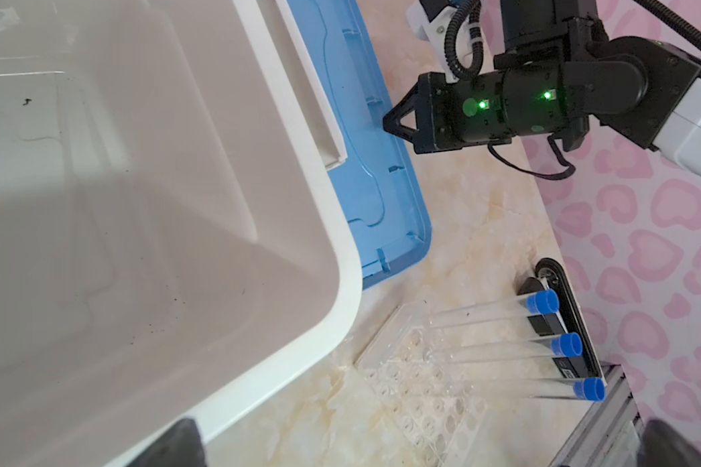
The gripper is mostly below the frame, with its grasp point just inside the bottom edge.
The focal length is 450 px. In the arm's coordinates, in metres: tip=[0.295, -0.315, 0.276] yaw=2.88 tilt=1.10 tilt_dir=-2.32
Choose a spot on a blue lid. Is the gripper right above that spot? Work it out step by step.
Blue lid: pixel (376, 189)
Going straight down, the gripper lands at: (228, 435)
Offset right in the image ≈ 0.182 m
Offset up in the image ≈ 0.199 m
Image right, in the arm's axes = (cos(yaw), sin(yaw)) = (cos(2.88), sin(2.88)) = (-0.966, 0.259)
Image up, in the arm's axes = (-sin(yaw), cos(yaw)) = (-0.259, -0.966)
Move = offset right × image right + offset up × image up = 0.182 × (-0.966, 0.259) + 0.199 × (-0.259, -0.966) = (-0.227, -0.145) m
Goal = tip + move = (0.295, -0.315) + (-0.227, -0.145) = (0.068, -0.460) m
Distance to move = √((-0.227)² + (-0.145)²) = 0.269 m
Lined up (within 0.02 m)? 0.269 ≥ 0.02, so no
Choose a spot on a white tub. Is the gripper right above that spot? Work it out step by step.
White tub: pixel (28, 22)
Going straight down, the gripper lands at: (228, 435)
Offset right in the image ≈ -0.098 m
Offset up in the image ≈ 0.178 m
Image right, in the arm's axes = (cos(yaw), sin(yaw)) = (cos(2.88), sin(2.88)) = (-0.966, 0.259)
Image up, in the arm's axes = (-sin(yaw), cos(yaw)) = (-0.259, -0.966)
Move = offset right × image right + offset up × image up = -0.098 × (-0.966, 0.259) + 0.178 × (-0.259, -0.966) = (0.049, -0.197) m
Goal = tip + move = (0.295, -0.315) + (0.049, -0.197) = (0.344, -0.512) m
Distance to move = √(0.049² + (-0.197)²) = 0.203 m
Lined up (within 0.02 m)? 0.203 ≥ 0.02, so no
